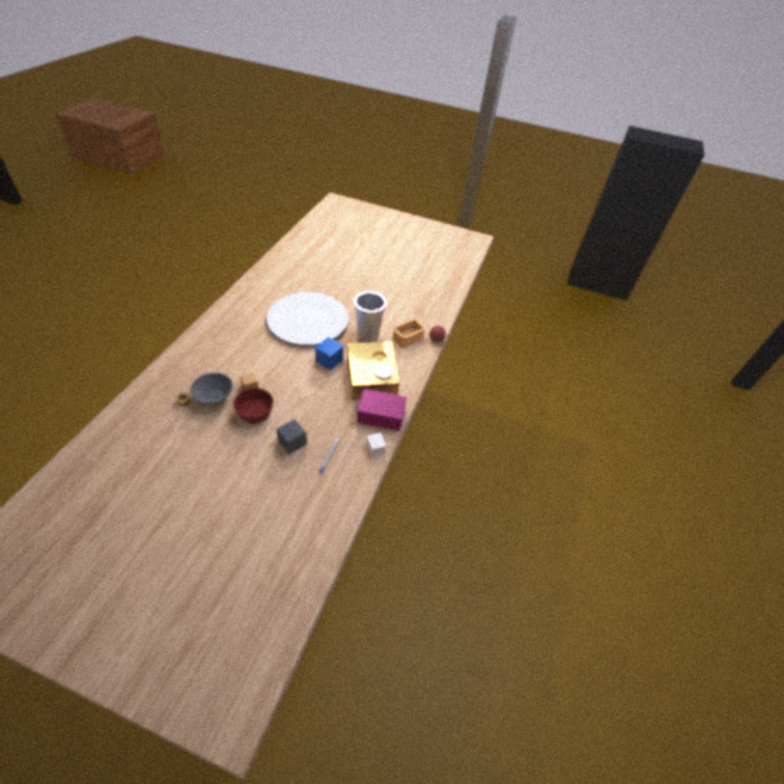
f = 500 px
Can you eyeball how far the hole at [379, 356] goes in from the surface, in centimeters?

0.8 centimeters

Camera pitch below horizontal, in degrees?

48°

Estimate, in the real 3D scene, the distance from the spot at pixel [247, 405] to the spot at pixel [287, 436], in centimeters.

14.1 centimeters

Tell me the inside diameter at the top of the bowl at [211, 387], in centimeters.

7.6 centimeters

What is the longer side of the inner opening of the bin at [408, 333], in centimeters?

6.0 centimeters

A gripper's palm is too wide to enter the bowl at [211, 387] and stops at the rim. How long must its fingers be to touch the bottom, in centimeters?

2.8 centimeters

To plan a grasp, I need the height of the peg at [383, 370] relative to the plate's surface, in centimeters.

0.7 centimeters

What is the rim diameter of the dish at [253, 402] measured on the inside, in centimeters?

7.4 centimeters

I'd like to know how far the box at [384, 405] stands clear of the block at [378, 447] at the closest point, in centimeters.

3.2 centimeters

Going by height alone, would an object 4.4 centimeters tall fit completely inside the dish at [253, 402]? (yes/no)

No

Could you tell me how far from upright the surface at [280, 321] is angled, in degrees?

75°

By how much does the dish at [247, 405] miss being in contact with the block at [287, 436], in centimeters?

4.9 centimeters

